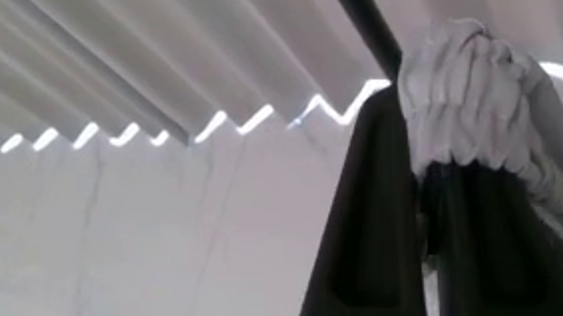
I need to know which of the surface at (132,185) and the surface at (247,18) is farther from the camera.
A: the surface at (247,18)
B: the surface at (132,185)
B
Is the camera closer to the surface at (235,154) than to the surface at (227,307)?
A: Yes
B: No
B
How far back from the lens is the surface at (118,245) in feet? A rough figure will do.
6 ft
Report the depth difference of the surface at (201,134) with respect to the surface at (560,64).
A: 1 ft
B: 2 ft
B
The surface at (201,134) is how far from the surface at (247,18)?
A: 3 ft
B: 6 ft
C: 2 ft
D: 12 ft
C
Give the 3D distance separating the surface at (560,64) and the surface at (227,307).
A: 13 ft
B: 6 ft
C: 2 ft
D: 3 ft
D
